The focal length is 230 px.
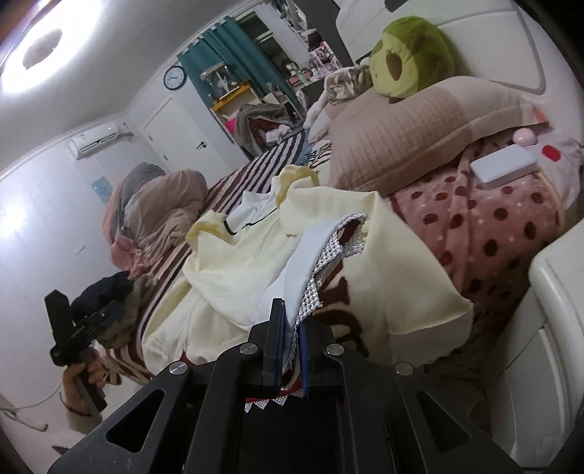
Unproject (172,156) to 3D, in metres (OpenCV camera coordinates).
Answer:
(-1.957, -1.561, 3.257)

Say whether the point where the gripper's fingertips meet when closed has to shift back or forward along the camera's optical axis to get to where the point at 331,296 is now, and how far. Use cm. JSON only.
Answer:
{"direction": "forward", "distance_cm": 13.1}

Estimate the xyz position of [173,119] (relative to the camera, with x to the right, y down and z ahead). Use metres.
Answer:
(-1.814, -2.076, 2.850)

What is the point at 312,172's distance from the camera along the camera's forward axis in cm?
44.8

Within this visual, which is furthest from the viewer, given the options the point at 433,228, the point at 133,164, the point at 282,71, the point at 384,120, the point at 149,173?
the point at 133,164

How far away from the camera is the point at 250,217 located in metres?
0.59

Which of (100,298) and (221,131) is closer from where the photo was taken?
(100,298)

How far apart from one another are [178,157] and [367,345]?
3.94m

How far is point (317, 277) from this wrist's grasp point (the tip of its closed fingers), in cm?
2.8

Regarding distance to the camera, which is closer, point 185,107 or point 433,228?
point 433,228

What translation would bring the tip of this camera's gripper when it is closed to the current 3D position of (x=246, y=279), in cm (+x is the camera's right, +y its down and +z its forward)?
(-6.7, 1.5, 23.2)

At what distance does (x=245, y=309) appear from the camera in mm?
295

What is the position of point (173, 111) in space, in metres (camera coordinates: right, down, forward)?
(-1.806, -2.182, 2.768)

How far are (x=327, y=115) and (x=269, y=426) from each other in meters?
1.05

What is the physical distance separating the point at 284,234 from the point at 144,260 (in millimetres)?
837

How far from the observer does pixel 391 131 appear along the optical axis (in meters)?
0.28

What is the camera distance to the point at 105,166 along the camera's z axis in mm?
2263

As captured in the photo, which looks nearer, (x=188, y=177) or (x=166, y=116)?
(x=188, y=177)

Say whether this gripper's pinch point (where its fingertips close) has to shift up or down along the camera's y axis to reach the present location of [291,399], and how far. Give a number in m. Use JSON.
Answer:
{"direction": "down", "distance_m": 0.146}

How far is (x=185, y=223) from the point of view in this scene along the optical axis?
3.069ft

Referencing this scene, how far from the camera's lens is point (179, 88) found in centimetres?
252.7

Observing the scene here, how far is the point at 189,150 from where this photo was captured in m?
3.19

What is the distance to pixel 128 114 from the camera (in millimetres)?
2734

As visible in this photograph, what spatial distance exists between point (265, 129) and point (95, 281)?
8.115 ft

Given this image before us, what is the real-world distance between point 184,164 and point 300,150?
312.3cm

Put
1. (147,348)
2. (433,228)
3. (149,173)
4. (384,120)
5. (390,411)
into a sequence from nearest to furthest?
(390,411), (433,228), (384,120), (147,348), (149,173)

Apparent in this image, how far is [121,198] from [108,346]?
80.4cm
